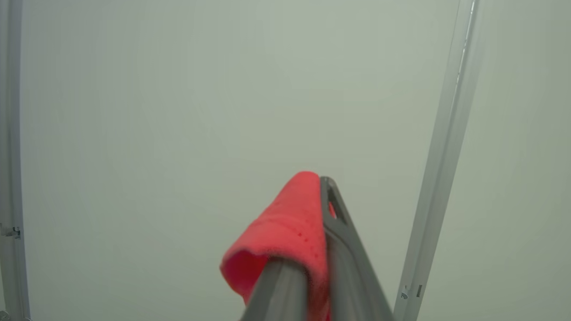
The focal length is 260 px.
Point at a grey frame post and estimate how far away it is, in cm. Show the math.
Pixel: (456, 95)
Opposite edges: (426, 161), (455, 168)
Span in pixels = sqrt((455 - 426)**2 + (168 - 161)**2) = 30 px
Actual span ~ 7.1 cm
Distance from the camera = focal length * actual span / span in pixels = 260 * 7.1 / 30 = 61.5 cm
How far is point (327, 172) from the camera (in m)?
0.59
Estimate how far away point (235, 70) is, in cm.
55.2
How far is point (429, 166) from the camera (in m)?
0.60
